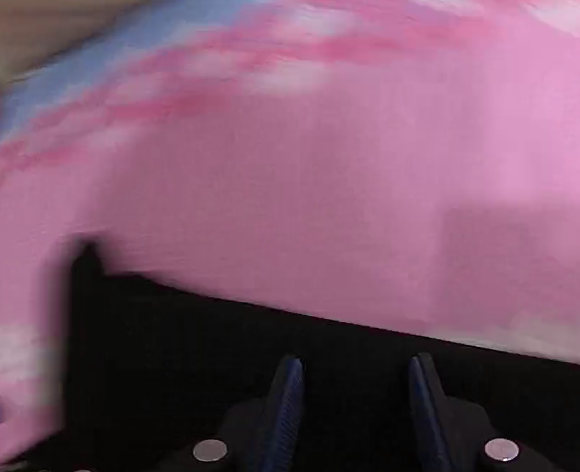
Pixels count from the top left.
**Which one is deeper in the image, the spot at pixel 453,264 or the pants at 501,396?
1. the pants at 501,396
2. the spot at pixel 453,264**
2

**Determine whether the spot at pixel 253,228 is located at a distance greater than 0.1 m from the camera.
1. Yes
2. No**
1

**Relative to the camera, is the spot at pixel 147,103 nearer than the spot at pixel 512,452?
1. No
2. Yes**
1

